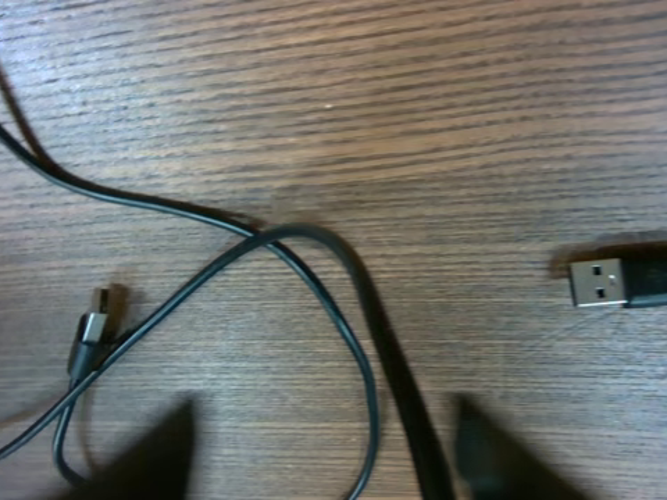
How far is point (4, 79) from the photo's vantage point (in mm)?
124

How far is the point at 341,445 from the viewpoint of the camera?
0.519 ft

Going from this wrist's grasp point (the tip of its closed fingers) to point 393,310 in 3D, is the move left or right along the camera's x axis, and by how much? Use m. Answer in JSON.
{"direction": "right", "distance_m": 0.019}

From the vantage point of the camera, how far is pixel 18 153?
0.429 feet

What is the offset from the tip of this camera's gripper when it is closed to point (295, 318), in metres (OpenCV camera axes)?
(-0.011, -0.013, 0.047)

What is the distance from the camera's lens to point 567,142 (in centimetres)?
11.4

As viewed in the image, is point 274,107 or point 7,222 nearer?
point 274,107

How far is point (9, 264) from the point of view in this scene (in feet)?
0.479

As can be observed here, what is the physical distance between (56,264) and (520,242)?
0.143 metres

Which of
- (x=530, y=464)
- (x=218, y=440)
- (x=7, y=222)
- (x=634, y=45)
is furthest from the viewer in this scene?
(x=218, y=440)

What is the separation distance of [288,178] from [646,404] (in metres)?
0.130

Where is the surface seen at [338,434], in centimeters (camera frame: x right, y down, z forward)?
(0.2, 6.4, 15.6)

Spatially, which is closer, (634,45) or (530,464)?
(530,464)

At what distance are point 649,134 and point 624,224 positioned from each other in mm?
24

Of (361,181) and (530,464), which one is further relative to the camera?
(361,181)

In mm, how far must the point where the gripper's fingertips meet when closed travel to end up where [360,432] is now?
67

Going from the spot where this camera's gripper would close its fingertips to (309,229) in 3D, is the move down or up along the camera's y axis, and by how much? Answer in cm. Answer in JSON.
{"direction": "up", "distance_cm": 4.0}

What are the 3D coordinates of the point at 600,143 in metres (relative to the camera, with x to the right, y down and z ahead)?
(0.068, -0.027, 0.113)

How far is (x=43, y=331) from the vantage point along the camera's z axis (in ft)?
0.507

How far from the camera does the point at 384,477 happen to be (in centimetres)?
16.1

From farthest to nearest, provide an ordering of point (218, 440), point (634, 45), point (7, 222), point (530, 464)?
point (218, 440), point (7, 222), point (634, 45), point (530, 464)

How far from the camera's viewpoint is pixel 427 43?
0.110 metres

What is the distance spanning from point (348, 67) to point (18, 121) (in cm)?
9.6

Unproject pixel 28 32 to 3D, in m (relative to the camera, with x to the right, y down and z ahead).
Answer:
(-0.082, -0.058, 0.119)

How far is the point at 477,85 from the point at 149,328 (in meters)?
0.121

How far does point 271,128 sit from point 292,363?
0.075 meters

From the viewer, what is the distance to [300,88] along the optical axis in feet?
0.383
